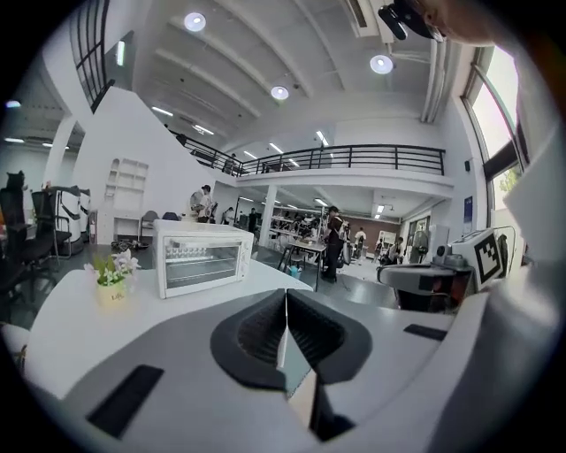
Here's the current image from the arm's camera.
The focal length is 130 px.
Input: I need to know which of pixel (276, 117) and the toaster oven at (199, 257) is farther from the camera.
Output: That would be pixel (276, 117).
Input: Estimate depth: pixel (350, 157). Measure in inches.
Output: Roughly 134 inches from the viewpoint.
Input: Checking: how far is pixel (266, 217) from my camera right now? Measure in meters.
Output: Close to 4.80 meters.
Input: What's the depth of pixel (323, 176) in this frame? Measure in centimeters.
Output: About 364 centimeters from the camera.
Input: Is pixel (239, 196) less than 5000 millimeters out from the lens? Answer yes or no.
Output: No.
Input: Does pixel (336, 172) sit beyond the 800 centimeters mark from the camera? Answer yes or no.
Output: No.
